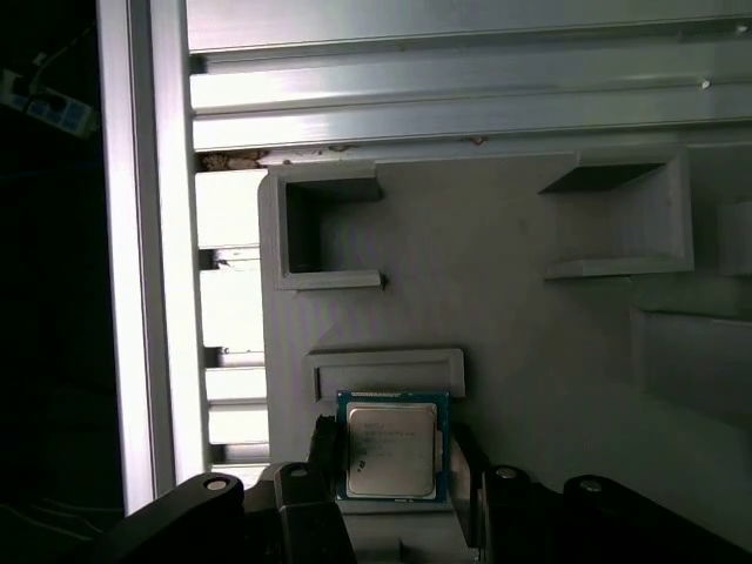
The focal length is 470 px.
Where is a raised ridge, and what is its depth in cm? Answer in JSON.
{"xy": [388, 374], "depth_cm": 17.1}
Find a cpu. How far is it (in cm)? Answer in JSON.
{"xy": [390, 447], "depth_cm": 15.5}
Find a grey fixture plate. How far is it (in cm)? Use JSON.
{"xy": [517, 306], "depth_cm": 17.8}
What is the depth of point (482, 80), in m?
0.186
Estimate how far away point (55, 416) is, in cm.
104.6
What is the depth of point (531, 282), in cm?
17.8
